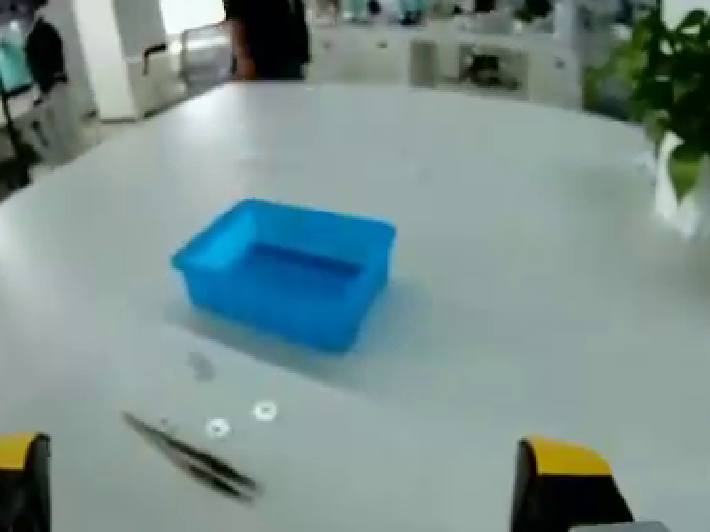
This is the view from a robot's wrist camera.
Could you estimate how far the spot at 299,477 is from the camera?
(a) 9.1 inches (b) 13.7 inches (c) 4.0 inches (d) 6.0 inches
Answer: a
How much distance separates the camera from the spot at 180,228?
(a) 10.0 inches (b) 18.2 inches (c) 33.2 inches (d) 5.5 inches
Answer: b
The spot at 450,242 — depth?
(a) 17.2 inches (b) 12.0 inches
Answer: a
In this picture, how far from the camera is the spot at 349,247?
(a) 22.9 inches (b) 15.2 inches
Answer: b
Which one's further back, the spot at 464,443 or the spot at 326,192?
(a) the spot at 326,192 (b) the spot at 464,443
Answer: a
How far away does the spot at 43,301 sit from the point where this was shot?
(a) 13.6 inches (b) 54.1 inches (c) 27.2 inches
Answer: a
